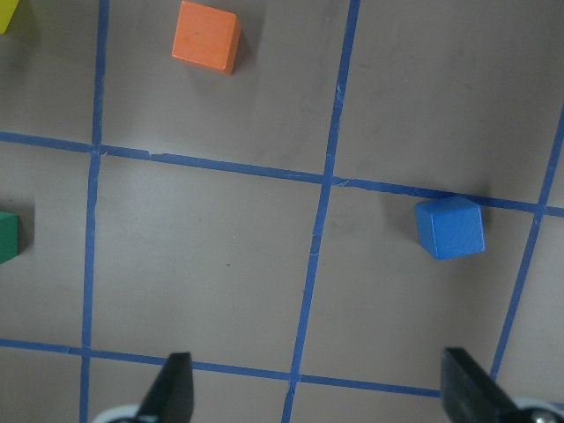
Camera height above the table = 43.6 cm
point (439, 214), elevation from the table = 4.8 cm
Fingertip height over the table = 29.2 cm
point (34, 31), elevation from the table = 0.0 cm
